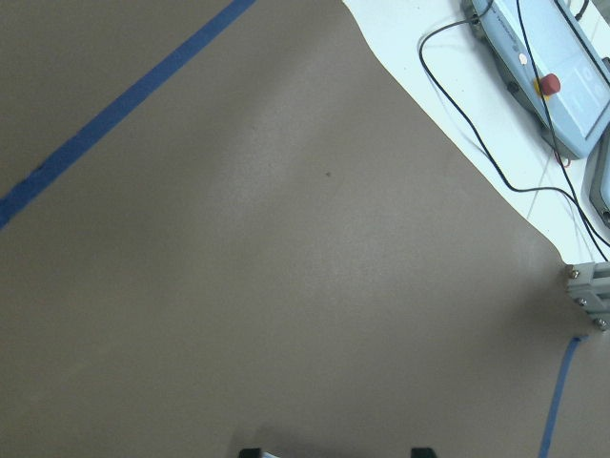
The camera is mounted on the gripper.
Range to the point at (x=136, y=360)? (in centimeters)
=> ~22 cm.
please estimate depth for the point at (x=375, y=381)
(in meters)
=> ~0.29 m.
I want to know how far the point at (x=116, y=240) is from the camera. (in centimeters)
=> ~23 cm.
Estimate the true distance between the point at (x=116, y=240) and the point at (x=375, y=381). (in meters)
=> ~0.18 m.
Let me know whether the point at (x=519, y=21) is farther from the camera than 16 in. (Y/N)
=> Y.
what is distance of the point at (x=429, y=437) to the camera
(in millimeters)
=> ~301 mm.
